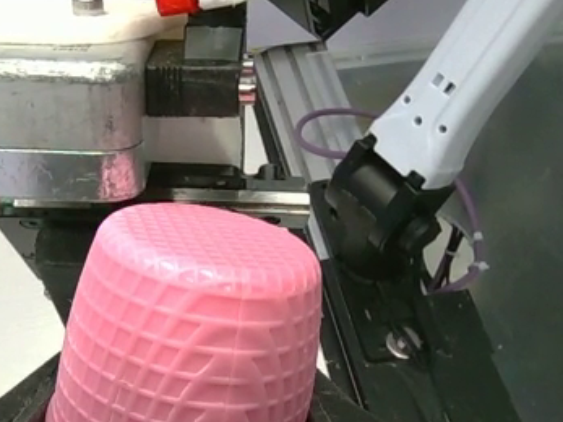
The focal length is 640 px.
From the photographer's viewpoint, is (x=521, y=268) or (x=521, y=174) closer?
(x=521, y=268)

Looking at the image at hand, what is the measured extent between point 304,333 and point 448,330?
51.1 centimetres

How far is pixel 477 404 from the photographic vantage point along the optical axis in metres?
0.539

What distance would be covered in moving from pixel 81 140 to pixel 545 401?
1.782 ft

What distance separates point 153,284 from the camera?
0.086 metres

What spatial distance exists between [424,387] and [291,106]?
1.132 feet

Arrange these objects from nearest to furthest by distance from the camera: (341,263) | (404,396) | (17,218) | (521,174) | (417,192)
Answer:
(17,218) → (417,192) → (404,396) → (341,263) → (521,174)

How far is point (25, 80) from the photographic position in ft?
0.312

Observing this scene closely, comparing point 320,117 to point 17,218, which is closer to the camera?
point 17,218

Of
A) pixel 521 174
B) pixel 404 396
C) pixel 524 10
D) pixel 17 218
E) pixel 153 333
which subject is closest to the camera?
pixel 153 333

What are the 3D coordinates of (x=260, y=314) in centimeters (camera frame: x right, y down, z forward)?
(-0.3, 1.5, 8.9)

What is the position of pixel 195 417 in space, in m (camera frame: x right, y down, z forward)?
(-0.012, 0.030, 0.088)

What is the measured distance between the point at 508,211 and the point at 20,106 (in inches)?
24.90

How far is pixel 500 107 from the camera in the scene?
762 millimetres

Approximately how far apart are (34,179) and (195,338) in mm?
43

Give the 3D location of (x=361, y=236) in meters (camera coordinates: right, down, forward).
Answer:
(0.065, 0.022, 0.544)

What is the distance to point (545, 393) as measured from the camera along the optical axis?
1.811 feet

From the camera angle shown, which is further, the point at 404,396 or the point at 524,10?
the point at 404,396

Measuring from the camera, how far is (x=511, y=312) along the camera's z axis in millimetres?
599

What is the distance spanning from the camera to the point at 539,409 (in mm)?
543

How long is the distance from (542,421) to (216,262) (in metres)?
0.529

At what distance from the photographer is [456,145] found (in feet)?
1.512

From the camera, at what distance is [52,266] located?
14.7cm
